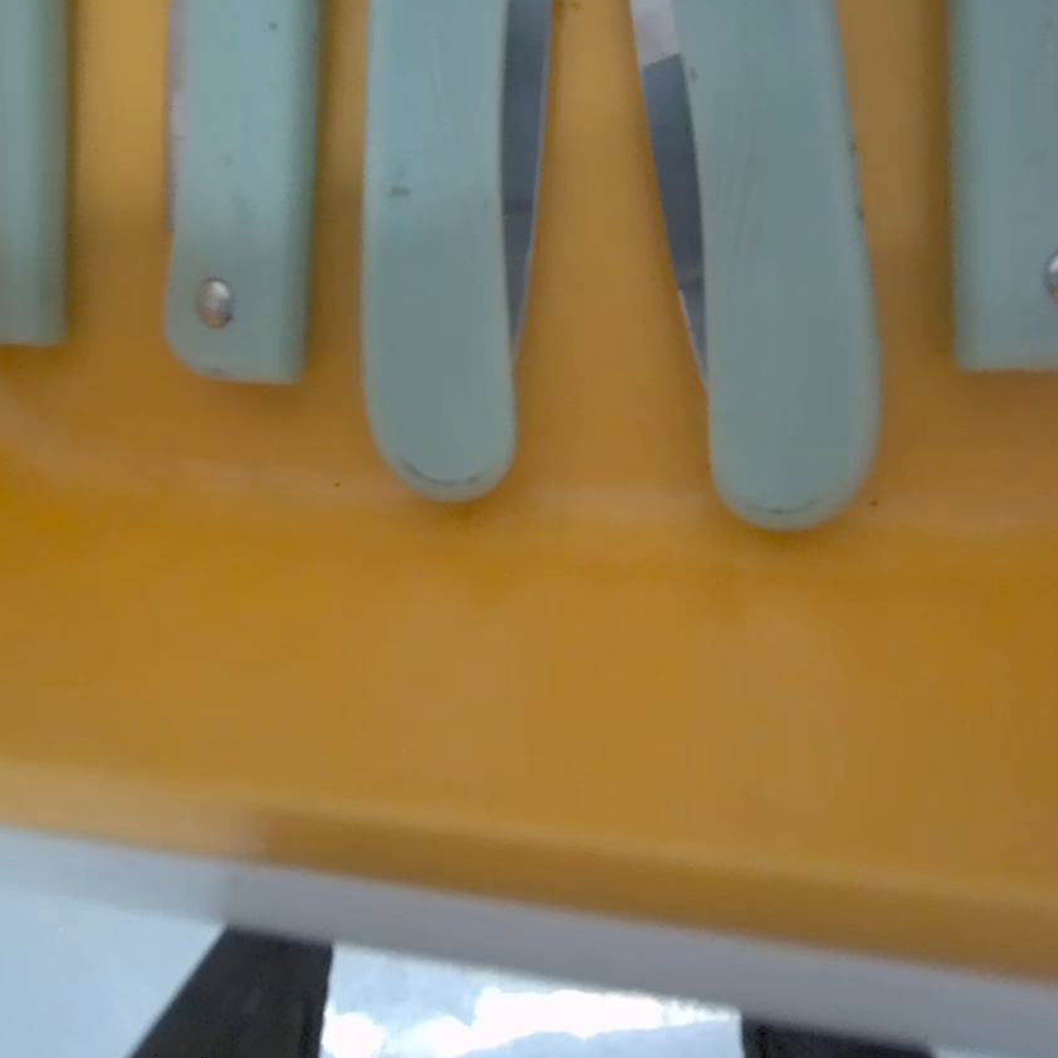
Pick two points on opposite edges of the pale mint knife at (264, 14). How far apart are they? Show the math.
True size ~ 2.2 cm
Endpoints: (170, 14), (318, 15)
Size in pixels = sqrt((318 - 170)**2 + (15 - 14)**2) = 148 px
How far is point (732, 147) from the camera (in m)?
0.105
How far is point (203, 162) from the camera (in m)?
0.121
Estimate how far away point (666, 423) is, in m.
0.119
